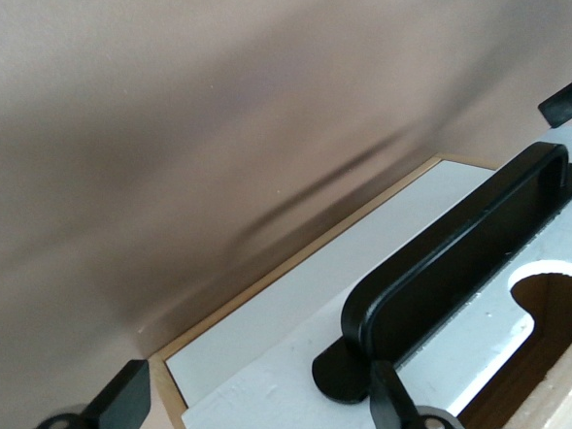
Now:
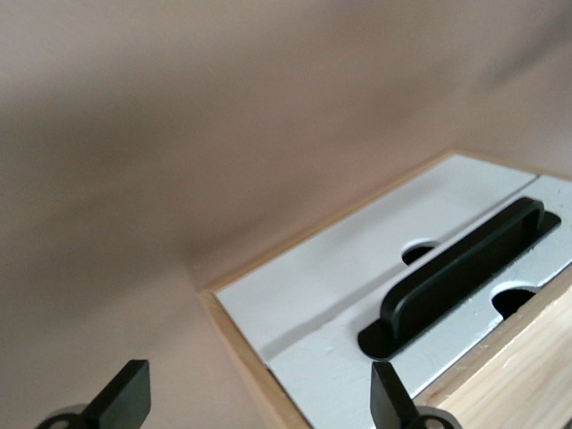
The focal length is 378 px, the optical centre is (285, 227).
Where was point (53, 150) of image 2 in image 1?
out of view
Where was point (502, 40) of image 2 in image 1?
[489, 32]
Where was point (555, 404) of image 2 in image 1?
out of view
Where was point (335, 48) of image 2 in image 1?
[291, 59]
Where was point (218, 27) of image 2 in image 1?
[133, 49]
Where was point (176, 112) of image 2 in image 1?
[92, 159]
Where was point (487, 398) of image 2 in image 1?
out of view
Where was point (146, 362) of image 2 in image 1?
on the gripper
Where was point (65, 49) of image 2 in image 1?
out of view
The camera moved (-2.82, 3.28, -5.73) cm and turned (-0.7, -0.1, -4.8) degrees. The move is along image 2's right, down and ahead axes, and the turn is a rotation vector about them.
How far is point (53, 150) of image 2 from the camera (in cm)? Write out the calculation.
In image 1: out of view, so can't triangulate
Depth by eye ≈ 24.3 cm
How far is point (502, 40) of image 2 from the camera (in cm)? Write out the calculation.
In image 1: (489, 32)
Lens distortion: small
Corrected for the turn = (489, 32) rotated by (0.7, 0.1, 4.8) degrees = (507, 44)
Shift in x = 507 - 502 = 5 px, too small to triangulate
Depth by eye ≈ 43.6 cm
